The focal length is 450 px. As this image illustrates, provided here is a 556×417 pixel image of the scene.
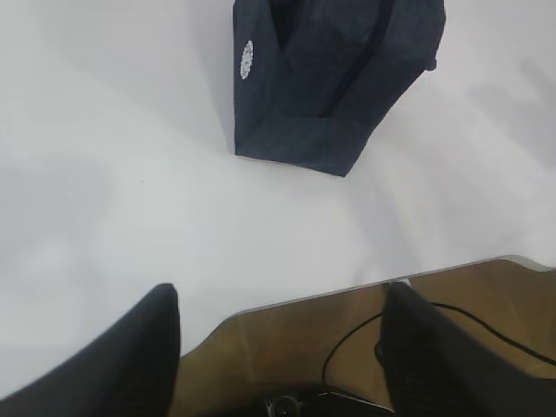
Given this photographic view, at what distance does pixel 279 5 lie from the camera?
349 millimetres

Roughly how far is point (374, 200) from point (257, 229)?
0.440 feet

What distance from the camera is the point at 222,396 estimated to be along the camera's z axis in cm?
101.4

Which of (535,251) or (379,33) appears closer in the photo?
(379,33)

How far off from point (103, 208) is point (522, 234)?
0.44 meters

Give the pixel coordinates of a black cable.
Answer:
[347, 334]

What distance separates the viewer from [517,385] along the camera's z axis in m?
0.07

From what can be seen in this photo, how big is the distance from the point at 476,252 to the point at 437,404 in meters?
0.44

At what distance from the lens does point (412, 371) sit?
99mm

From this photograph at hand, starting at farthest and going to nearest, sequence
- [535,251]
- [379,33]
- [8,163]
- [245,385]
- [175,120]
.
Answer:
[245,385], [535,251], [175,120], [8,163], [379,33]

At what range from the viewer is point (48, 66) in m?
0.42

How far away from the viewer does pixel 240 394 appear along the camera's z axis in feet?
3.36

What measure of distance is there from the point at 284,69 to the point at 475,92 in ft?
1.16

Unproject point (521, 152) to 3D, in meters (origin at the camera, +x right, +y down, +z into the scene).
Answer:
(0.300, -0.069, 0.569)

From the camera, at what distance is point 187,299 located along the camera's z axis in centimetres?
37.5

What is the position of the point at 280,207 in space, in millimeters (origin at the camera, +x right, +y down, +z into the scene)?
(2, -1, 435)

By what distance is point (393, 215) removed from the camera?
18.61 inches

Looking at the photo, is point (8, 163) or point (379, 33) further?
point (8, 163)

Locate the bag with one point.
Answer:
(334, 72)
